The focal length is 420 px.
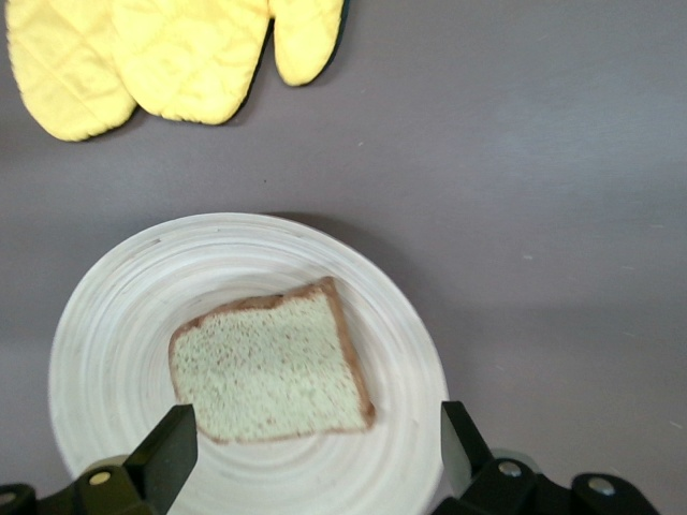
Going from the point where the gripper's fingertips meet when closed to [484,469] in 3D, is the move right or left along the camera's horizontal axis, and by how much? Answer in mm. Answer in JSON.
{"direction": "right", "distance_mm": 47}

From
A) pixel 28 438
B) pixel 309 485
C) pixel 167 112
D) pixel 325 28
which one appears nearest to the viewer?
pixel 325 28

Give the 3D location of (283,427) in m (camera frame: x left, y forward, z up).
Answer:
(0.048, 0.317, -0.129)

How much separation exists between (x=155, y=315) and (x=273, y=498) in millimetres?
182

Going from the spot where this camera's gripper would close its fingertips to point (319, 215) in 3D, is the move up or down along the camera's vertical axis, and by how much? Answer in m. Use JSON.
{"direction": "up", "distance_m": 0.093}

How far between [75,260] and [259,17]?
0.786 feet

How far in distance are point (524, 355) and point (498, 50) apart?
219mm

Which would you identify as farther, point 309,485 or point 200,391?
point 309,485

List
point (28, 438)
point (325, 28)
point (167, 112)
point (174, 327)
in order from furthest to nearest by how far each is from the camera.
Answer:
point (28, 438) → point (174, 327) → point (167, 112) → point (325, 28)

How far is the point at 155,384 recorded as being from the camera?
32.8 cm

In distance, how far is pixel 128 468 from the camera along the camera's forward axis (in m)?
0.112

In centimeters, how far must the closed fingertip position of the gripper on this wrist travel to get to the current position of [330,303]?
12.4

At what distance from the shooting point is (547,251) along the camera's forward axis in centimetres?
29.7

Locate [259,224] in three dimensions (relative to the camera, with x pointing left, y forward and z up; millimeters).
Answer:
(57, 275, 23)

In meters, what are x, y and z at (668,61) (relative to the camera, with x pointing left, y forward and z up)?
(-0.210, 0.269, 0.129)

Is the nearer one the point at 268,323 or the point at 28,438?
the point at 268,323

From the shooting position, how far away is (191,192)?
318 millimetres

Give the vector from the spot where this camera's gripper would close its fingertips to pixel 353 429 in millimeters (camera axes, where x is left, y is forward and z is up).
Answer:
(-16, 147, -68)

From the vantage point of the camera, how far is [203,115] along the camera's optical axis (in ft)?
0.954

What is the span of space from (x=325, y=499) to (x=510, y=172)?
11.56 inches

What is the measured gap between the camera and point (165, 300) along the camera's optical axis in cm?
30.6

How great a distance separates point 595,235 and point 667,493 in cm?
20.9

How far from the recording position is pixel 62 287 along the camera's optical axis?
34.4 centimetres

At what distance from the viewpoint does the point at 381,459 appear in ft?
1.044

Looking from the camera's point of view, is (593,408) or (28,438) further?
(28,438)

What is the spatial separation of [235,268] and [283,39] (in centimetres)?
15.9

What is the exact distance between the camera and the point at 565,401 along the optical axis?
31.4cm
